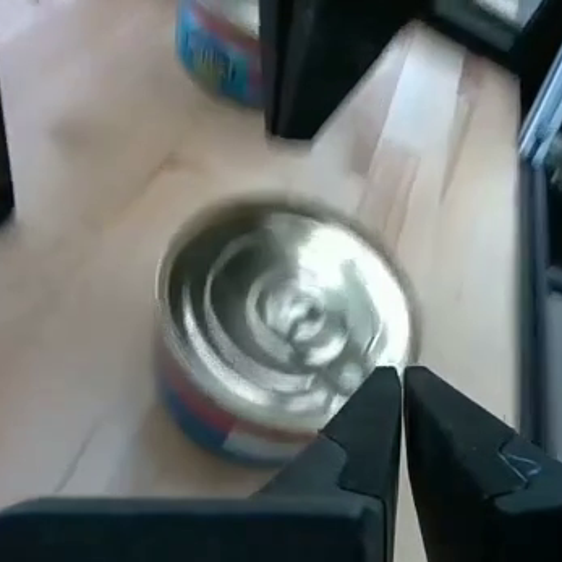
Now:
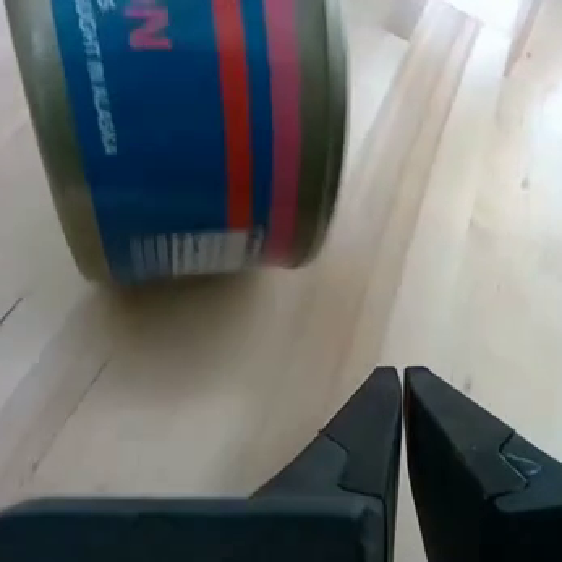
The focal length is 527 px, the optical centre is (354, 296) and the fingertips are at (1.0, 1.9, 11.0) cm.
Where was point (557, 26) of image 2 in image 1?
[479, 154]
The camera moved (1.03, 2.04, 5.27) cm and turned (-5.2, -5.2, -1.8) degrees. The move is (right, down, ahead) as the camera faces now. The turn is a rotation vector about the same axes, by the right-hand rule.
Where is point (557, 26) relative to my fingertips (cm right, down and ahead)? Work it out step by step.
Same point in image 1: (479, 154)
Lens distortion: small
Corrected for the turn = (479, 154) rotated by (5.2, 5.2, 1.8) degrees = (541, 102)
Shift in y = 102 − 26 = 76 px
Pixels from centre = 102 − 296 = -194 px
Depth = (focal length × move down − pixels from centre × move ahead) ÷ shift = (527 × 2.04 − (-194) × 5.27) ÷ 76 = (1075.08 − (-1022.38)) ÷ 76 = 2097.46 ÷ 76 = 27.6 cm
Right of the camera ≈ 10.8 cm
Down from the camera ≈ -14.3 cm
Offset = (right, down, depth) − fingertips = (10.8, -14.3, 27.6) − (1.0, 1.9, 11.0) = (9.8, -16.2, 16.6) cm
Between the fingers? no
